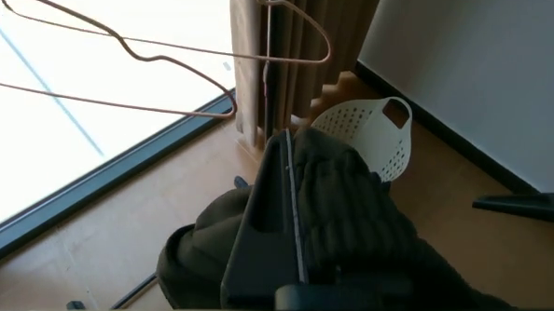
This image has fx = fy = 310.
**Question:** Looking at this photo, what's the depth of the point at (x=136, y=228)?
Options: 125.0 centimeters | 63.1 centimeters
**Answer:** 125.0 centimeters

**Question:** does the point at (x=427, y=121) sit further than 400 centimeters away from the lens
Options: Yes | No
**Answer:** No

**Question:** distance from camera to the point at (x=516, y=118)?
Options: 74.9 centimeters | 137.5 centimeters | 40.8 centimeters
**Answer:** 137.5 centimeters

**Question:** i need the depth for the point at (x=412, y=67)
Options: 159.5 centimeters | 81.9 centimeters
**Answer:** 159.5 centimeters

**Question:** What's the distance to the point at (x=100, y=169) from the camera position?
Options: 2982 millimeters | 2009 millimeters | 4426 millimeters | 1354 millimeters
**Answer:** 1354 millimeters

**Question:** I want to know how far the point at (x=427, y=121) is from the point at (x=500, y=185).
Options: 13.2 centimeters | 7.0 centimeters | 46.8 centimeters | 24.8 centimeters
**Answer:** 46.8 centimeters

